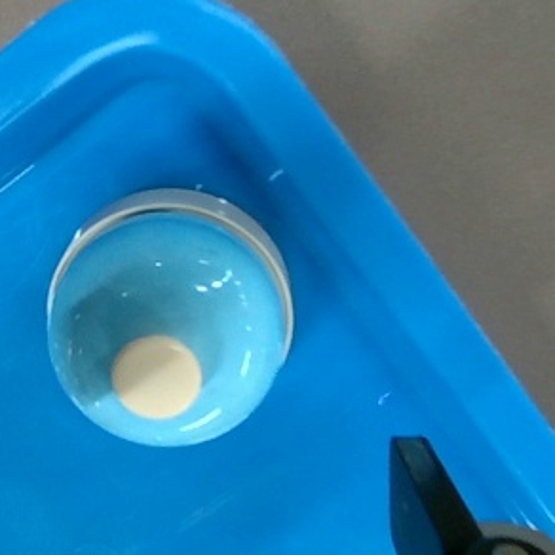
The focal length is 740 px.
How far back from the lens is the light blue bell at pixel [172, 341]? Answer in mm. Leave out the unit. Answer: 161
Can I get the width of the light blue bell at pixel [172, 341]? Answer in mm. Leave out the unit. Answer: 58
